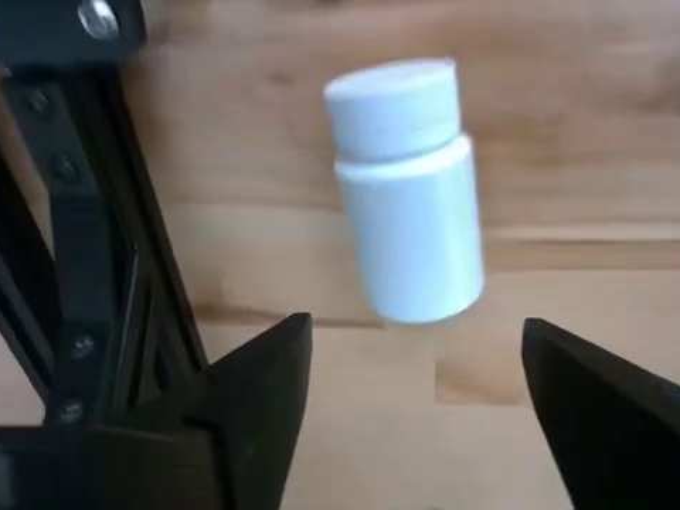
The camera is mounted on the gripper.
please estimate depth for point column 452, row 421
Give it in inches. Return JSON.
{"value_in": 9}
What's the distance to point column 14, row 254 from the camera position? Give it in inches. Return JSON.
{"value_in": 7}
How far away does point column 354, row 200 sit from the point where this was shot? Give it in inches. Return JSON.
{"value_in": 5}
